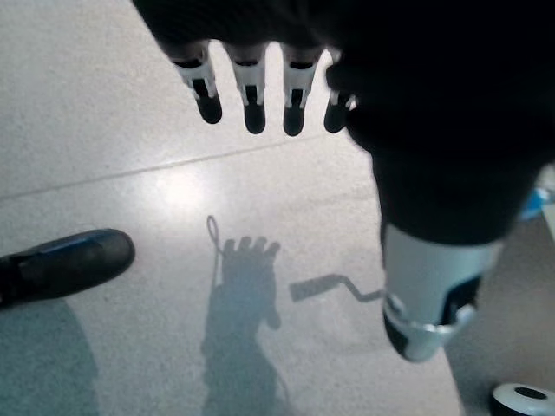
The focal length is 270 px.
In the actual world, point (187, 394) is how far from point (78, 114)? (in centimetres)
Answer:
about 44 centimeters
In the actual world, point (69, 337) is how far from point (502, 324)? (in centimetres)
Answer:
about 73 centimeters
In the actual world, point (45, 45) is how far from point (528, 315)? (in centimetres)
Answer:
about 100 centimeters
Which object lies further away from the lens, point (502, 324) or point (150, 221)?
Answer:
point (502, 324)
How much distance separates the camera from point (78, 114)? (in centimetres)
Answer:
about 41 centimeters
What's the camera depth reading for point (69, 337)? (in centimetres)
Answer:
about 35 centimeters
